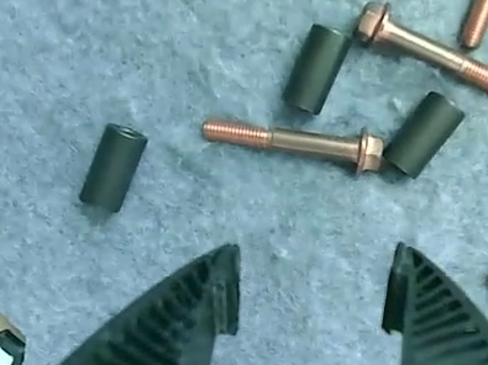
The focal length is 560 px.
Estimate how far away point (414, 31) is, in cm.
22.7
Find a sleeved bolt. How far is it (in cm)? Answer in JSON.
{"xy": [362, 151], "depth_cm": 22.4}
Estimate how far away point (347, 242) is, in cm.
24.1
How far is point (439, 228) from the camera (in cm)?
24.0
